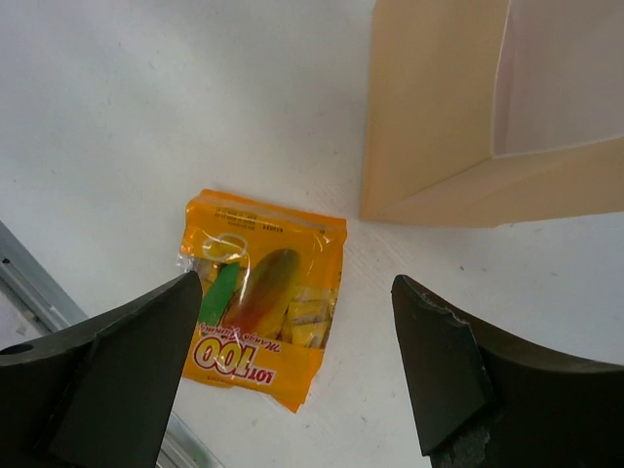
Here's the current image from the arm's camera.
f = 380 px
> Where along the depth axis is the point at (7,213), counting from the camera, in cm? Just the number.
36.6
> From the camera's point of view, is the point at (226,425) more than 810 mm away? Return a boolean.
False
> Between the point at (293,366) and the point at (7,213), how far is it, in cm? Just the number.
31.5
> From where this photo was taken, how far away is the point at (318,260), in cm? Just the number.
30.3
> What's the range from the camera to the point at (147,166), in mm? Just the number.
368
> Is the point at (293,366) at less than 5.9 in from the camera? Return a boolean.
False
